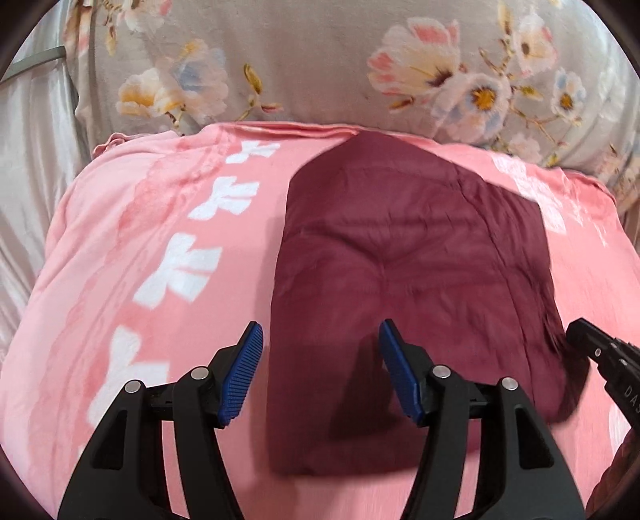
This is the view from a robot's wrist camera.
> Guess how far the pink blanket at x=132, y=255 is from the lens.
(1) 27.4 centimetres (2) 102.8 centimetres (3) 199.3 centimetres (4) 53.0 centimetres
(1) 27.4 centimetres
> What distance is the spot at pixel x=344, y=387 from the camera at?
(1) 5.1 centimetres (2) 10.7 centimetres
(2) 10.7 centimetres
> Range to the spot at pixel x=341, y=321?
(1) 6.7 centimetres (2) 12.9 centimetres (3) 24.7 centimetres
(2) 12.9 centimetres
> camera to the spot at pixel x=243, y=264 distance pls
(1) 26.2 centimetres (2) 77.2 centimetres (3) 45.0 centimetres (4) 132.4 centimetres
(1) 26.2 centimetres
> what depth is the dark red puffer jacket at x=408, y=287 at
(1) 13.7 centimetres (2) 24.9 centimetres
(1) 13.7 centimetres
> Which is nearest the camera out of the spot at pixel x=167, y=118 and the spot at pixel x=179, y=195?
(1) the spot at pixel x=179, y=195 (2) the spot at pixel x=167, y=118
(1) the spot at pixel x=179, y=195
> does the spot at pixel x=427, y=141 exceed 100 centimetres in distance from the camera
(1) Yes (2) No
(2) No
